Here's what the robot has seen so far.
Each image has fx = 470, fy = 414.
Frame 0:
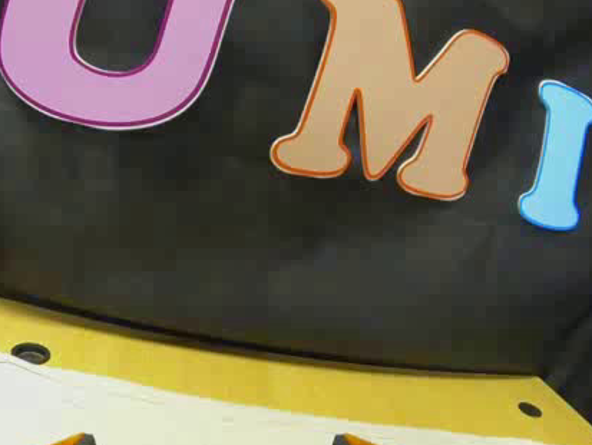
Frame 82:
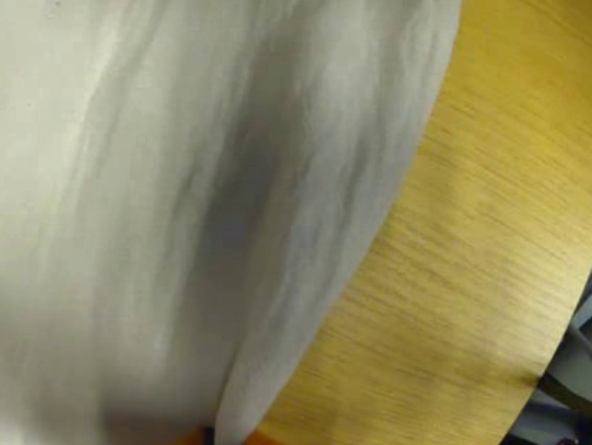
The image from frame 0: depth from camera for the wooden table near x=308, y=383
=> around 54.0 cm
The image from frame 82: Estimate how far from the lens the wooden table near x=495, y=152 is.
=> around 14.0 cm
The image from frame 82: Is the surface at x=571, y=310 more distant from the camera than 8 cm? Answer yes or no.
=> yes
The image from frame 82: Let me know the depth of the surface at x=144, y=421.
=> around 13.4 cm
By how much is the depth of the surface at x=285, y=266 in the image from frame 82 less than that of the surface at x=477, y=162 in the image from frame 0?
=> 41.5 cm
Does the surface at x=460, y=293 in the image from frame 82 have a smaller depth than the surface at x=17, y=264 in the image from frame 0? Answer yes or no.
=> yes
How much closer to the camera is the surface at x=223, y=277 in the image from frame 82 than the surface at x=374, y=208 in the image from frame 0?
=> 39.9 cm
